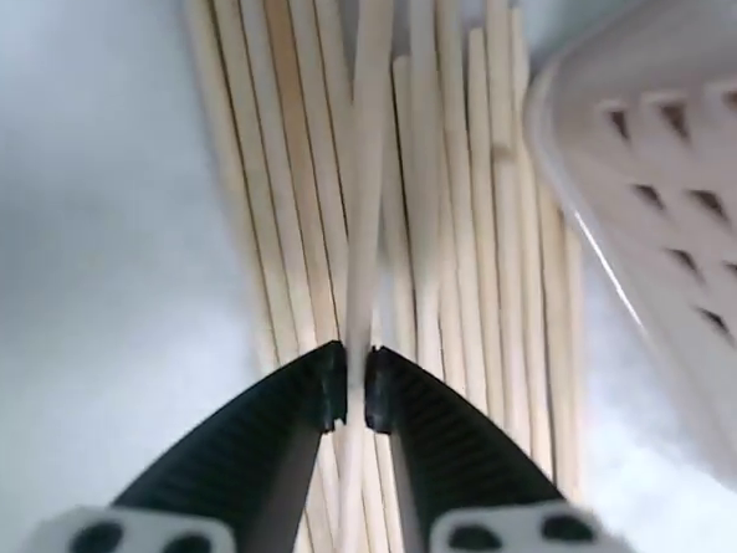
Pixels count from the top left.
Of the surface at (x=462, y=425) and the surface at (x=119, y=411), which lies nearer to the camera? -> surface at (x=462, y=425)
Compute the depth of the surface at (x=323, y=497) in camera coordinates. Report lengths in m. Roughly is fine. Number only. -> 0.16
Please report how much more distance separates the camera from the surface at (x=188, y=169) than from the surface at (x=421, y=404). Report lengths in m. Roughly is fine. Number only. -> 0.03
How far is the surface at (x=163, y=183) from where the picture was taken (m)? Roughly is fine. Number only. -> 0.14
Depth of the surface at (x=45, y=179) from the viewer (m)? Roughly is fine. Number only. -> 0.14
How much distance lies between the surface at (x=421, y=404) and the surface at (x=45, y=179), point to point (m)? Roughly is fine. Number only. -> 0.11
Judging from the image, how far is the surface at (x=119, y=411) from the surface at (x=188, y=169) (m)? Roughly is fine. Number only. -> 0.07
